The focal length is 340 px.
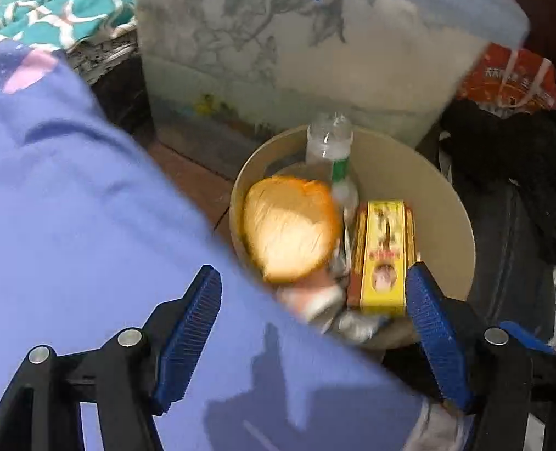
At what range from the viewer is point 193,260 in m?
0.206

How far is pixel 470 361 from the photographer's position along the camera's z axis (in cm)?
6.6

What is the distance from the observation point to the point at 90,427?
14.3 cm

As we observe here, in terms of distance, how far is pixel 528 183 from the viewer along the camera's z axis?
1.851ft

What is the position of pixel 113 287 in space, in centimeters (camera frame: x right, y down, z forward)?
(-10.2, 4.0, 19.0)

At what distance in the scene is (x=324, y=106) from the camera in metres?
0.326

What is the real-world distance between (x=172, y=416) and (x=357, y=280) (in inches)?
7.20

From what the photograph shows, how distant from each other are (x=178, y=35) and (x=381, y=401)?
400mm

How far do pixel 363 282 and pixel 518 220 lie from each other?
476 mm

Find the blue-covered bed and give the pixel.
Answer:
(22, 215)

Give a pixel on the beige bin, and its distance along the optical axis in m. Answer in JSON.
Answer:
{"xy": [456, 215], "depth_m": 0.292}

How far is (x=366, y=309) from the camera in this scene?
0.858 feet

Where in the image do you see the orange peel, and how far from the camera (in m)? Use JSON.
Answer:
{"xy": [288, 229], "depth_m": 0.257}

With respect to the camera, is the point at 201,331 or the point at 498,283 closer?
the point at 201,331

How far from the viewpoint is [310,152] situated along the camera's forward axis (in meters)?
0.293

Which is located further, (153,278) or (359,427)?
(153,278)

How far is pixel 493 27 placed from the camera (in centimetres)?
17.8

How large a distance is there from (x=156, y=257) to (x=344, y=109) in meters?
0.229

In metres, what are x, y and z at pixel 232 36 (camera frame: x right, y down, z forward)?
(-0.050, -0.189, 0.303)

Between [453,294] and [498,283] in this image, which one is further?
[498,283]
